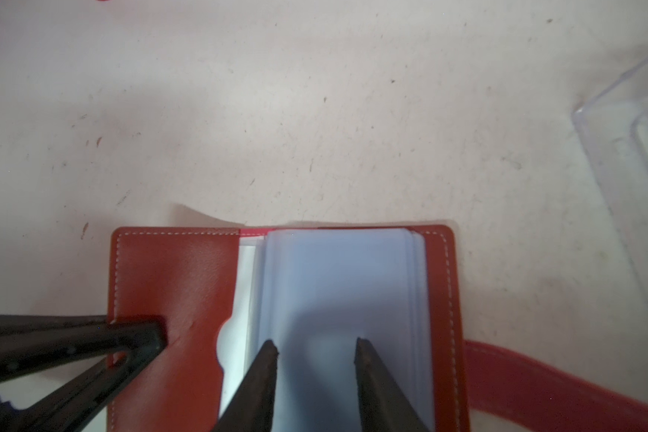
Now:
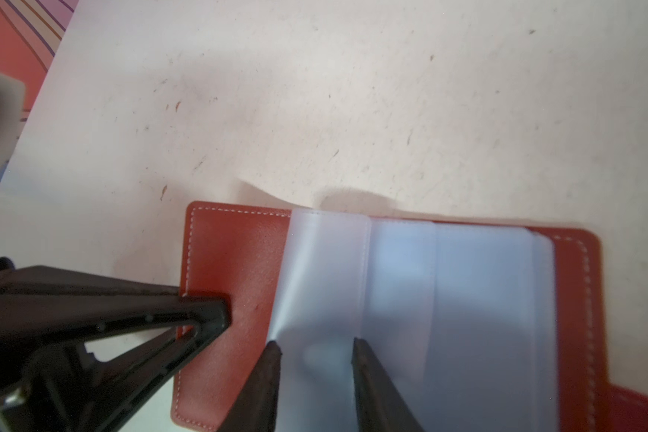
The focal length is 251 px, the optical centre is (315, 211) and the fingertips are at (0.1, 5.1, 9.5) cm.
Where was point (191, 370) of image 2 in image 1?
[126, 398]
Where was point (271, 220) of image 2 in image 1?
[202, 239]
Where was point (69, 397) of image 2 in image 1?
out of view
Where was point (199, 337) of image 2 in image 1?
[132, 363]
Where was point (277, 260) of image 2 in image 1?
[210, 277]
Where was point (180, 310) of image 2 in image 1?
[109, 337]
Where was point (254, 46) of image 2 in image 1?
[176, 84]
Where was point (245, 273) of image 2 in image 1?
[178, 293]
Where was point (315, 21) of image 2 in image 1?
[231, 64]
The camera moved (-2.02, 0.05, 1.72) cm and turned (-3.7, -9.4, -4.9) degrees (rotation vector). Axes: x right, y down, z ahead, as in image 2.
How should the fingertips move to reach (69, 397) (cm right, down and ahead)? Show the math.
In image 1: out of view, so can't triangulate
Depth ~ 9.3 cm
Right of the camera ~ -9.1 cm
Down from the camera ~ 6.4 cm
From the fingertips = (right, down, depth) - fingertips = (-9.1, 6.4, 9.3) - (0.1, 5.1, 9.5) = (-9.2, 1.3, -0.2) cm
Would the fingertips close on that exact spot? no
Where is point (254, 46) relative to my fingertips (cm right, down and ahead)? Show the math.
In image 1: (176, 84)
Lens distortion: small
Without the rotation = (176, 84) rotated by (3.7, 9.4, 4.9) degrees = (233, 63)
Parallax in x = 233 - 254 = -21 px
Pixels from centre = 233 - 315 = -82 px
Depth = (focal length * move right - pixels from centre * move ahead) / parallax = (251 * (-2.02) - (-82) * 1.72) / (-21) = (-507.02 - (-141.04)) / (-21) = -365.98 / (-21) = 17.4 cm
Right of the camera ~ -4.2 cm
Down from the camera ~ -10.7 cm
From the fingertips = (right, down, depth) - fingertips = (-4.2, -10.7, 17.4) - (0.1, 5.1, 9.5) = (-4.3, -15.8, 7.9) cm
Would the fingertips close on that exact spot? no
